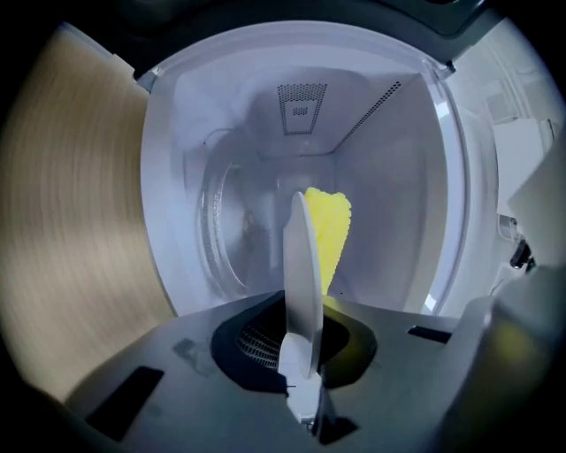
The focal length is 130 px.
Tell me how far it is between the spot at pixel column 383, row 164 and the spot at pixel column 397, row 144. Give it in cm.
About 3 cm apart.
what depth is the spot at pixel column 312, row 126 at
Give it in cm.
That's 19 cm.
Give the depth of the spot at pixel column 344, row 276 relative to the camera. Give it in cm.
The depth is 27 cm.
The spot at pixel column 397, row 144 is how far from the camera, in cm?
Roughly 12 cm.
Guess how far the spot at pixel column 273, row 177 is from the lens. Give it in cm.
Somewhere near 29 cm.
What's the range from the camera to the spot at pixel column 383, row 164, in cm?
I'd estimate 15 cm.
